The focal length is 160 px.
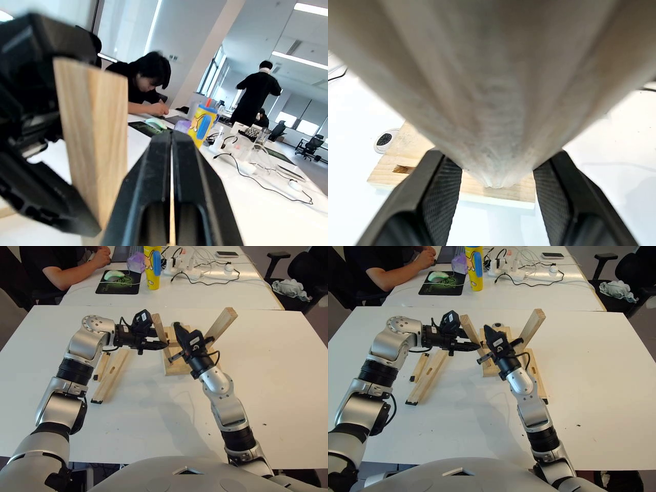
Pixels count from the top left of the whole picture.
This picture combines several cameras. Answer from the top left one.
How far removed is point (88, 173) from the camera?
0.098 m

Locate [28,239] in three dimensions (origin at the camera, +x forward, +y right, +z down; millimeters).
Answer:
(185, -167, 132)

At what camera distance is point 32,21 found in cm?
7.2

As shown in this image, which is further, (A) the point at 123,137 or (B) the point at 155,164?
(A) the point at 123,137

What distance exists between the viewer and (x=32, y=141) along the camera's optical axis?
0.113 meters

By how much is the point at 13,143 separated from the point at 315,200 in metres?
0.816

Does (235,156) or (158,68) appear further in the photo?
(158,68)

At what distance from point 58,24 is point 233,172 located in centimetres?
58.2

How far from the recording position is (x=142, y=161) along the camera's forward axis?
0.067 meters

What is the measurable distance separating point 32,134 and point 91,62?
0.216 ft

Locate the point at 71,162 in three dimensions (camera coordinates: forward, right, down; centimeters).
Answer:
(10.1, -6.2, 2.1)

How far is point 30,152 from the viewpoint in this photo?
115mm

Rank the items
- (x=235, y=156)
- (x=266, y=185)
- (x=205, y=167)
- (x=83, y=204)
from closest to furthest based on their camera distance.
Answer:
(x=205, y=167)
(x=83, y=204)
(x=266, y=185)
(x=235, y=156)

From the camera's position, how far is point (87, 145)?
9.2 cm

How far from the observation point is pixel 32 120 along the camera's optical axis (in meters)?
0.100

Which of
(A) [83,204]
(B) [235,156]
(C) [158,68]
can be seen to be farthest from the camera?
(C) [158,68]

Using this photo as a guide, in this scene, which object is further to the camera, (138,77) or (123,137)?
(138,77)

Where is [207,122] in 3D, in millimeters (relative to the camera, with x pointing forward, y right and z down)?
(574, 153, -29)

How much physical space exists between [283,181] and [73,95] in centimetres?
76.6

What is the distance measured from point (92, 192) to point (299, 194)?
72.1 cm

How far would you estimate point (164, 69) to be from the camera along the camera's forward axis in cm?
90.7

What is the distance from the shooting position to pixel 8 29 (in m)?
0.075

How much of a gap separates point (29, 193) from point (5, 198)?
0.016 meters
